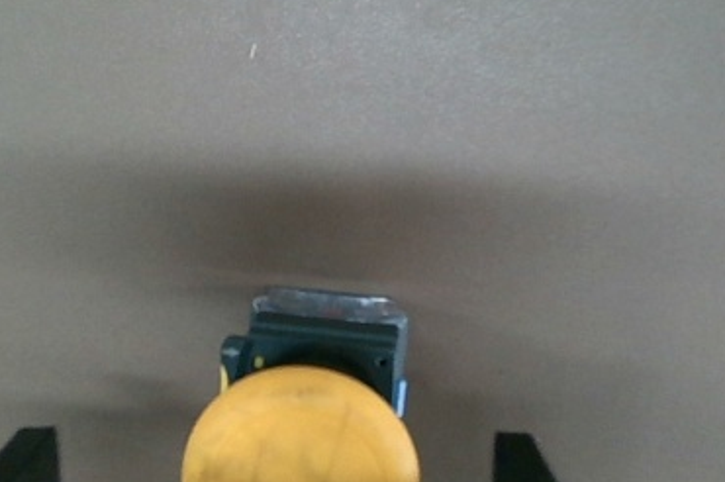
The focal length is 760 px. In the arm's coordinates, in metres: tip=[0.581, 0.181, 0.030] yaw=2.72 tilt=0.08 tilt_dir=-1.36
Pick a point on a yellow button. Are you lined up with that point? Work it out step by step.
Yellow button: pixel (300, 479)
Spot straight below the gripper: (284, 453)
Error right in the picture: about 0.007 m
Error up in the picture: about 0.013 m, after correcting for the viewing angle (in raw pixels, the point is below the landing spot)
Picture right, in the arm's axes = (cos(yaw), sin(yaw)) = (cos(2.72), sin(2.72)) = (-0.912, 0.409)
Picture up, in the arm's axes = (-sin(yaw), cos(yaw)) = (-0.409, -0.912)
Move = error right * picture right + error up * picture up = 0.007 * (-0.912, 0.409) + 0.013 * (-0.409, -0.912) = (-0.012, -0.009) m
Target = tip + move = (0.581, 0.181) + (-0.012, -0.009) = (0.569, 0.172) m
Length of the move = sqrt((-0.012)^2 + (-0.009)^2) = 0.015 m
Lined up (within 0.02 m)? 0.015 < 0.02, so yes
